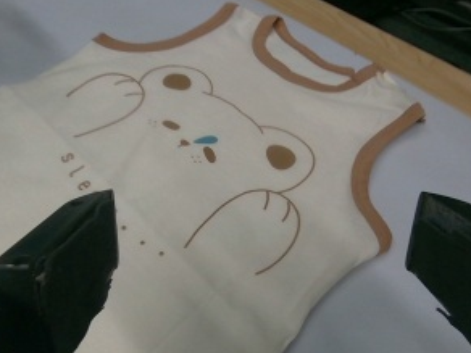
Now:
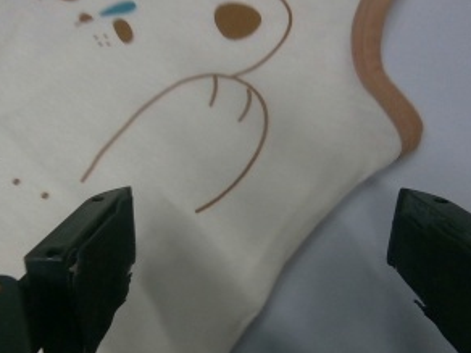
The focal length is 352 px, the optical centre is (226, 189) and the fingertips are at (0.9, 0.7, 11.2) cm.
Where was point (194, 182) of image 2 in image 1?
[254, 255]
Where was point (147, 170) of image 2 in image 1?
[226, 244]
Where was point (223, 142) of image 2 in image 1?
[272, 233]
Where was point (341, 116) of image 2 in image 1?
[344, 225]
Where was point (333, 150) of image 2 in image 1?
[339, 245]
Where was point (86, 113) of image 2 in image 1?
[186, 204]
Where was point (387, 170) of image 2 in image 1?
[371, 261]
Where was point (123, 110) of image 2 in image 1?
[210, 205]
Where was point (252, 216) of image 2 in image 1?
[290, 280]
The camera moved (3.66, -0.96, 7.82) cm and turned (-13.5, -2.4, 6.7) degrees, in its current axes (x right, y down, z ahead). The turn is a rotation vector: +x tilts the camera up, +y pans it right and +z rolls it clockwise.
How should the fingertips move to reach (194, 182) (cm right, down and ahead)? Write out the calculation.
Same point in image 1: (254, 255)
Lens distortion: small
With the camera's turn undone = (254, 255) rotated by (13.5, 2.4, -6.7) degrees = (271, 167)
Shift in x = 271 - 194 = 77 px
Pixels from centre = 271 - 226 = 45 px
Depth = (focal length · move right - pixels from centre · move ahead) / shift = (352 · 3.66 - 45 · 7.82) / 77 = (1288.32 - 351.9) / 77 = 936.42 / 77 = 12.2 cm
Right of the camera = (x - centre x) · depth / focal length = (194 - 226) · 12.2 / 352 = -1.1 cm
Down from the camera = (y - centre y) · depth / focal length = (182 - 189) · 12.2 / 352 = -0.2 cm
From the fingertips = (right, down, depth) - fingertips = (-1.1, -0.2, 12.2) - (0.9, 0.7, 11.2) = (-2.0, -0.9, 1.0) cm
Is that point where the fingertips would close? maybe
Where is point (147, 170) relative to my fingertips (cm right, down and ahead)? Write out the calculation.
Same point in image 1: (226, 244)
Lens distortion: small
With the camera's turn undone = (226, 244) rotated by (13.5, 2.4, -6.7) degrees = (242, 160)
Shift in x = 242 - 147 = 95 px
Pixels from centre = 242 - 226 = 16 px
Depth = (focal length · move right - pixels from centre · move ahead) / shift = (352 · 3.66 - 16 · 7.82) / 95 = (1288.32 - 125.12) / 95 = 1163.2 / 95 = 12.2 cm
Right of the camera = (x - centre x) · depth / focal length = (147 - 226) · 12.2 / 352 = -2.7 cm
Down from the camera = (y - centre y) · depth / focal length = (170 - 189) · 12.2 / 352 = -0.7 cm
From the fingertips = (right, down, depth) - fingertips = (-2.7, -0.7, 12.2) - (0.9, 0.7, 11.2) = (-3.6, -1.4, 1.0) cm
Is that point where the fingertips would close? maybe
